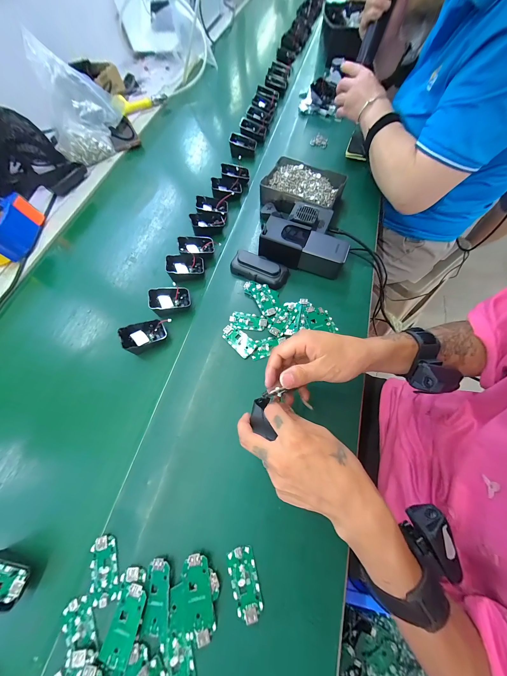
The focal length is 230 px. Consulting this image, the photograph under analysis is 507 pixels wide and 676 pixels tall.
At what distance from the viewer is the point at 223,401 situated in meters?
0.359

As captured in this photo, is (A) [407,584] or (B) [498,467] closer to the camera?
(A) [407,584]

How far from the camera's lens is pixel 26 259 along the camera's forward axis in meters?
0.514

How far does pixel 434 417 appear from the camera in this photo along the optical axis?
1.232ft

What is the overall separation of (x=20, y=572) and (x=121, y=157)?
918mm

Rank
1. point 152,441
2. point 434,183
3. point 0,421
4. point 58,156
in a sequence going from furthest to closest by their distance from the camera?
point 58,156, point 0,421, point 434,183, point 152,441

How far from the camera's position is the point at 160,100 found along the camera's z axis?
773 mm

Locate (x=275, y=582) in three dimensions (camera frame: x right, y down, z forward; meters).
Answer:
(0.026, 0.284, 0.270)

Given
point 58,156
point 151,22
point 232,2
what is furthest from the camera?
point 232,2

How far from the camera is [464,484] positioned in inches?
11.37

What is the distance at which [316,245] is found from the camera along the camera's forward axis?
40.6cm

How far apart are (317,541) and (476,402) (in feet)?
0.981

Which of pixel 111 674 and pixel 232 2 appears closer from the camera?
pixel 111 674

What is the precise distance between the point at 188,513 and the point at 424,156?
666 mm

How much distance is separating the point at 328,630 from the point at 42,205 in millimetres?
985

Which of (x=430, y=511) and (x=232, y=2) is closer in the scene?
(x=430, y=511)

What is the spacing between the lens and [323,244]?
409 millimetres

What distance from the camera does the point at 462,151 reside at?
39.0 centimetres

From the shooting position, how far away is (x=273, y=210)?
19.35 inches

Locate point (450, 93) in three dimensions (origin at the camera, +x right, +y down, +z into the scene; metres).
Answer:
(0.315, -0.391, 0.372)

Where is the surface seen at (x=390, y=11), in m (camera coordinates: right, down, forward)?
(0.288, -0.689, 0.490)

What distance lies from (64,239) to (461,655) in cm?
95.7

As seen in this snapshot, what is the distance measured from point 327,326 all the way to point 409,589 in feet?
1.010
